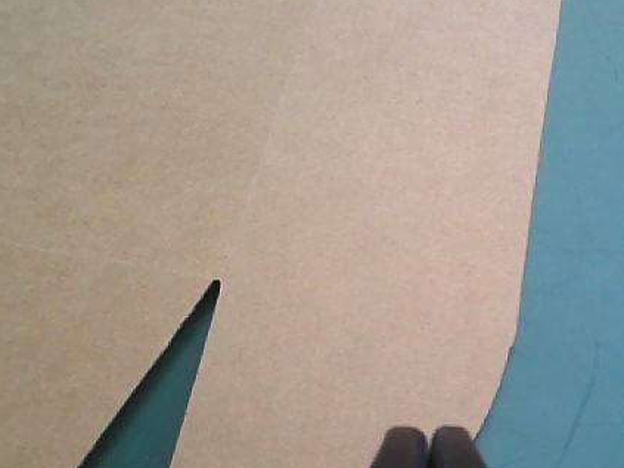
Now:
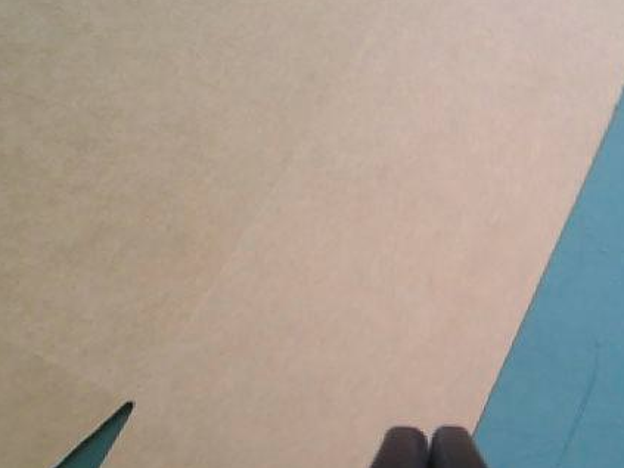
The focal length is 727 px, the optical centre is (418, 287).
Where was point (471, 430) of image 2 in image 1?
[475, 428]
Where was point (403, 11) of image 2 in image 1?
[403, 10]
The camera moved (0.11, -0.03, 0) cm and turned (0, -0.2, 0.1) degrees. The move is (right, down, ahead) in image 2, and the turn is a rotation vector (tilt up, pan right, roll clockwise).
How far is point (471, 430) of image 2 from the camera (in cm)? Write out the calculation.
Match in image 1: (475, 428)
Lens distortion: small
Without the rotation = (475, 428) rotated by (0, 0.2, -0.1) degrees = (478, 428)
Shift in x = 478 − 471 = 7 px, too small to triangulate
Depth by eye ≈ 22.5 cm
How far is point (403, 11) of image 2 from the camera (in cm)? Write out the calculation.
Match in image 1: (403, 10)
Lens distortion: small
Without the rotation = (403, 10) rotated by (0, 0.2, -0.1) degrees = (405, 10)
Shift in x = 405 − 403 = 2 px, too small to triangulate
Depth by eye ≈ 29.0 cm
